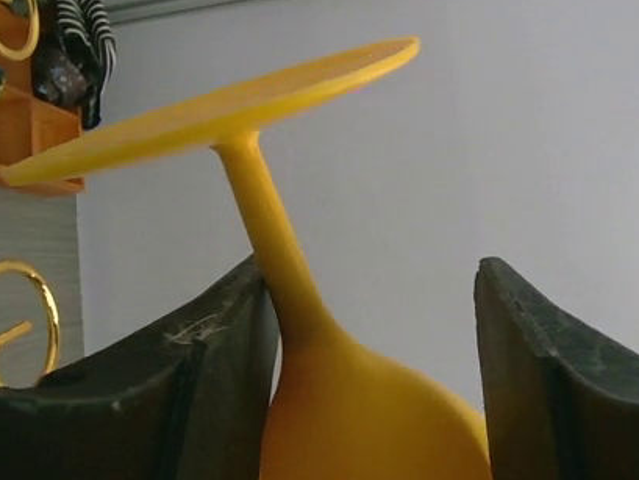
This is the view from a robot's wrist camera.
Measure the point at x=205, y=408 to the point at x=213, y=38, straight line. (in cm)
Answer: Best guess: 83.0 centimeters.
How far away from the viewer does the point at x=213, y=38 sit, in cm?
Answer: Its depth is about 85.1 centimeters.
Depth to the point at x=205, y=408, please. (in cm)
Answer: 8.9 centimeters from the camera.
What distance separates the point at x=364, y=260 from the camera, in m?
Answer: Approximately 0.786 meters.
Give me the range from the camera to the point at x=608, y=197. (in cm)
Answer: Its depth is about 72.3 centimeters.
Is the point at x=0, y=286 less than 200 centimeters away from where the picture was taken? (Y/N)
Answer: Y
